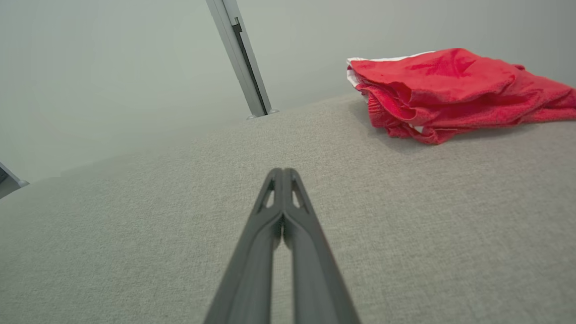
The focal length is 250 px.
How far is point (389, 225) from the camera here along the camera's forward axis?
19.8 centimetres

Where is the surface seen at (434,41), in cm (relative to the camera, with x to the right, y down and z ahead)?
(36.9, -30.7, 62.1)

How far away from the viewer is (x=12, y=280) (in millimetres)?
263

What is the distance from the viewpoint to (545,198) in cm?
18.1

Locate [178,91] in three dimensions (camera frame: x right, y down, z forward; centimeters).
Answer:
(-31.4, -20.1, 70.3)

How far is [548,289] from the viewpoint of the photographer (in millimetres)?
138

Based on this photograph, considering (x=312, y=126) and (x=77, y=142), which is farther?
(x=77, y=142)

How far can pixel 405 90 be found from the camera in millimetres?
238

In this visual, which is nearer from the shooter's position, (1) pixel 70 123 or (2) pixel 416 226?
(2) pixel 416 226

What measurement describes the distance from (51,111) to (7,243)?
1.964 ft

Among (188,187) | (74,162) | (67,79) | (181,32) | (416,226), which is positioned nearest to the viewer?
(416,226)

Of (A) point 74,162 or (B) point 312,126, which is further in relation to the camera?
(A) point 74,162

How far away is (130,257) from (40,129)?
879 millimetres

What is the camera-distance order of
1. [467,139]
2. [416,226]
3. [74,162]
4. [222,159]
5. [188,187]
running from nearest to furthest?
1. [416,226]
2. [467,139]
3. [188,187]
4. [222,159]
5. [74,162]

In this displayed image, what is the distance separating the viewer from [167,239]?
0.245 m

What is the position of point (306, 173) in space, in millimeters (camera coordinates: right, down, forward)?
(20, 12, 270)

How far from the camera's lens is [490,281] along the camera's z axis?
151 mm

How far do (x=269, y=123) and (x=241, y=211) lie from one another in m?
0.201

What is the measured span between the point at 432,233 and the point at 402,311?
0.207ft

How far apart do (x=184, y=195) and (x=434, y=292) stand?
26.0 cm

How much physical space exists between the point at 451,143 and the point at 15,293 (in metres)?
0.488

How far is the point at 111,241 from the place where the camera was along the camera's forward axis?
267mm

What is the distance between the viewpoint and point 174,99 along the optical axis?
71.6 cm
